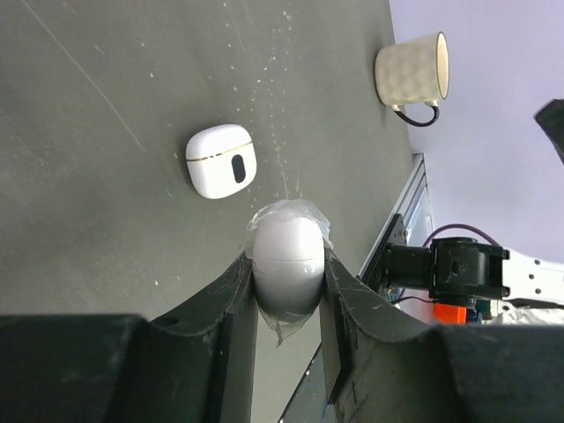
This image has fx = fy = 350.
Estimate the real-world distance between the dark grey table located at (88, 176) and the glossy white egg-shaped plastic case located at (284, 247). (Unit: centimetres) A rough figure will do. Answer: 12
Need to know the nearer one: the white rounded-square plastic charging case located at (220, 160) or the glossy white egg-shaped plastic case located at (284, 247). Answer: glossy white egg-shaped plastic case
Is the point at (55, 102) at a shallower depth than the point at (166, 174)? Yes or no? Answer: yes
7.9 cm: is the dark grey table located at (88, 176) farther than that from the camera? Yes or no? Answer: yes
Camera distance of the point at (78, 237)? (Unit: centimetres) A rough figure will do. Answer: 17
